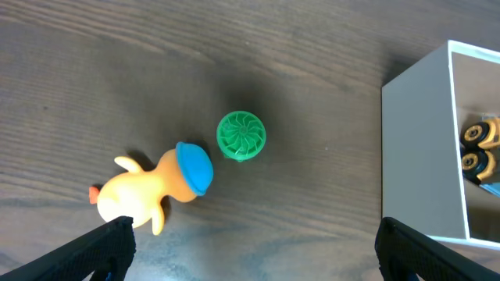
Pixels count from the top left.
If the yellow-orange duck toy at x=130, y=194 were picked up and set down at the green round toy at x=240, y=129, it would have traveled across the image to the right.
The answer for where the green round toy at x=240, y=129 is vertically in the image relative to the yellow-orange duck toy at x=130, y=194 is up.
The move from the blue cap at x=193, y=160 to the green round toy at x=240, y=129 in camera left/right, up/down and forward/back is 4.1 centimetres to the right, 3.0 centimetres up and 3.3 centimetres forward.
